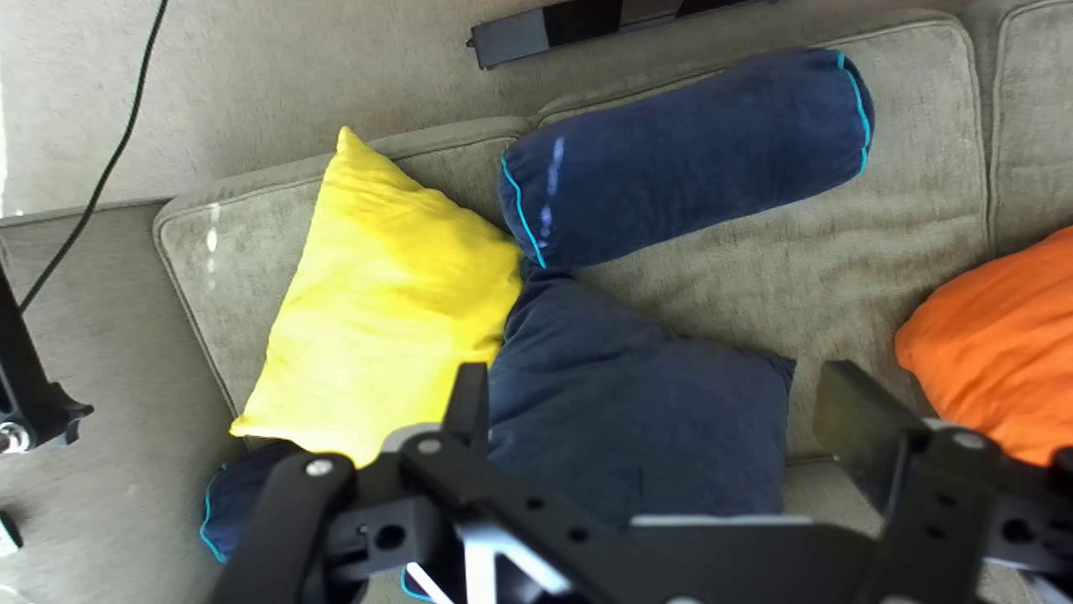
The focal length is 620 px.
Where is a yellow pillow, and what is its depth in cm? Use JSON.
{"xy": [393, 302], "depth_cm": 73.6}
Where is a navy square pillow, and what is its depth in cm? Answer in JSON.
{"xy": [638, 411], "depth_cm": 67.3}
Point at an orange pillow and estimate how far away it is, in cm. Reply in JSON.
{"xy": [1005, 335], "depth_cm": 71.6}
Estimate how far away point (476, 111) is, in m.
1.24
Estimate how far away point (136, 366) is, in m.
0.86
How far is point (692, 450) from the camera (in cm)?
66.5
